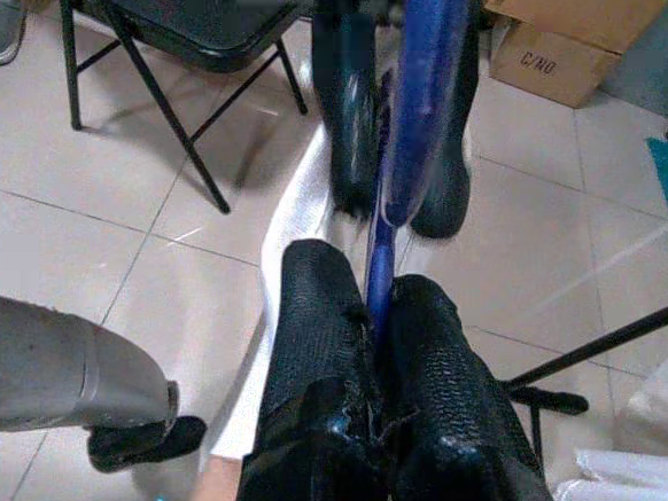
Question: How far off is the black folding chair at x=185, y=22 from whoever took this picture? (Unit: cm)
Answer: 80.2 cm from the camera.

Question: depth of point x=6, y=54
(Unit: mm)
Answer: Maybe 1122 mm.

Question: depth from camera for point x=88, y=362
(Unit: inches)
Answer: Approximately 15.3 in.

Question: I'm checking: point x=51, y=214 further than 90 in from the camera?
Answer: no

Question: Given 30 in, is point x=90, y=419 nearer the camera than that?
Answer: yes

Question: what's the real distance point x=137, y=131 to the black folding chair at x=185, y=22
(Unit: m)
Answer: I'd say 0.408 m.

